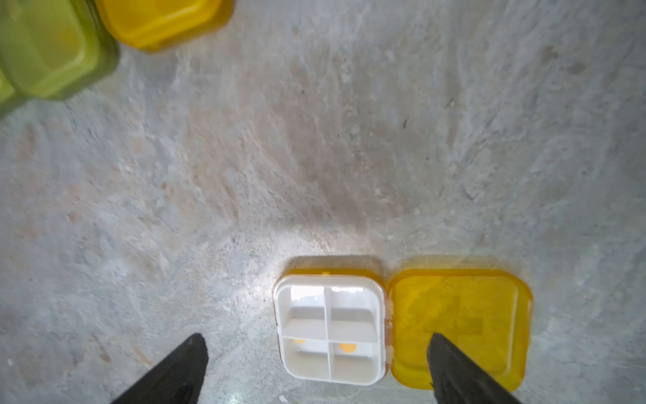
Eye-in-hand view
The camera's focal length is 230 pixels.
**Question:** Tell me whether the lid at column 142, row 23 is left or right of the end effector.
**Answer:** left

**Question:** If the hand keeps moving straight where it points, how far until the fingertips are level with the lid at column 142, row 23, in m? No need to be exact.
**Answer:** 0.09

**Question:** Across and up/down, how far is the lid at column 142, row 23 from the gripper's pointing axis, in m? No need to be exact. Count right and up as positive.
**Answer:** (-0.09, 0.12)

